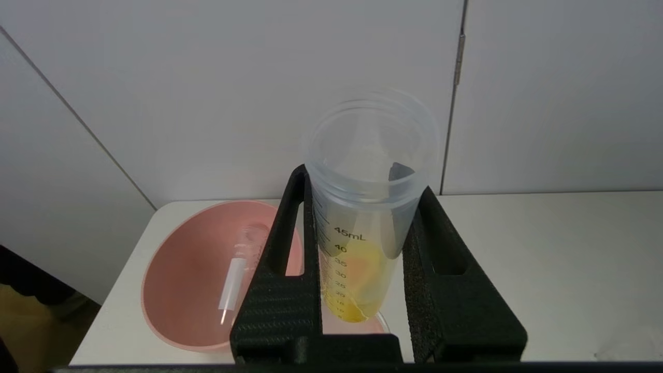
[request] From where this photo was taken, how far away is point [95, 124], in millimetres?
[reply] It's roughly 373 millimetres from the lens.
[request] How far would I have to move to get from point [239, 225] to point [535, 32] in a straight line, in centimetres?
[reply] Roughly 32.7 centimetres.
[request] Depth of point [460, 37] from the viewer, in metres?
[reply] The depth is 0.271 metres.
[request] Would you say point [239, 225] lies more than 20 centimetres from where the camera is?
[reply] yes
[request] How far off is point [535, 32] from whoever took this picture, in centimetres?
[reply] Close to 26.1 centimetres.
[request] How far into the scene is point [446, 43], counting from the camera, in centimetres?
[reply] Its depth is about 27.5 centimetres.
